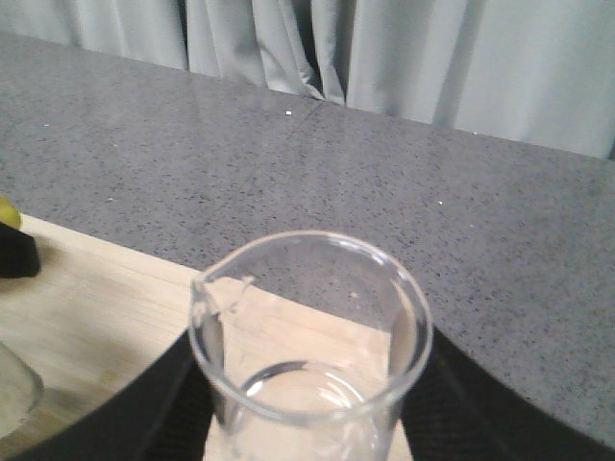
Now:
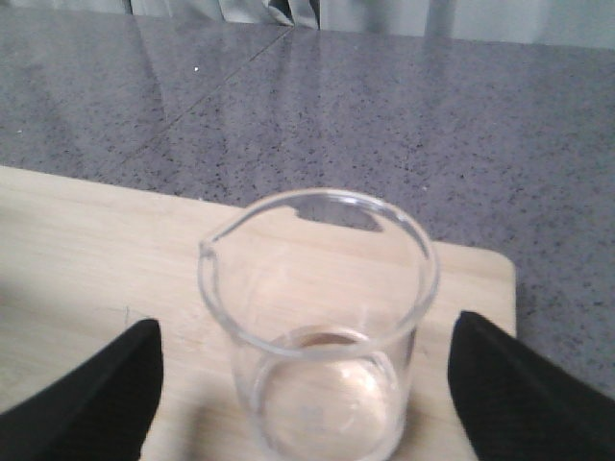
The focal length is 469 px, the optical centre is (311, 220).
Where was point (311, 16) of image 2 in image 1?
[340, 95]
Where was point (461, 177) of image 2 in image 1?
[438, 275]
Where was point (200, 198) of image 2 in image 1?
[248, 275]
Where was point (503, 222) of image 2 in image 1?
[460, 318]
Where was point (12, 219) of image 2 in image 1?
[127, 292]
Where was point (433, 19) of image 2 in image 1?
[440, 109]
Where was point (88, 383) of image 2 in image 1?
on the gripper
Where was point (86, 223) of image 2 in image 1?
[178, 300]
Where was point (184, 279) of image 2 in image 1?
hidden
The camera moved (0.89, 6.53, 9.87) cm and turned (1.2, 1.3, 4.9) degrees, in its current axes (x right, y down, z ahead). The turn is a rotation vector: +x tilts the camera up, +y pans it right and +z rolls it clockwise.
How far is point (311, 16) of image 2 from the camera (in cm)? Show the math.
In image 1: (340, 95)
Lens distortion: small
With the camera's turn undone = (340, 95) rotated by (-1.2, -1.3, -4.9) degrees = (319, 104)
Shift in y = 104 - 16 = 88 px
Pixels from centre = 104 - 220 = -116 px
Depth = (focal length * move down - pixels from centre * move ahead) / shift = (469 * 6.53 - (-116) * 9.87) / 88 = (3062.57 - (-1144.92)) / 88 = 4207.49 / 88 = 47.8 cm
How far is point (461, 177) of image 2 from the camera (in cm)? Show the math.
In image 1: (438, 275)
Lens distortion: small
With the camera's turn undone = (438, 275) rotated by (-1.2, -1.3, -4.9) degrees = (432, 274)
Shift in y = 274 - 177 = 97 px
Pixels from centre = 274 - 220 = 54 px
Depth = (focal length * move down - pixels from centre * move ahead) / shift = (469 * 6.53 - 54 * 9.87) / 97 = (3062.57 - 532.98) / 97 = 2529.59 / 97 = 26.1 cm
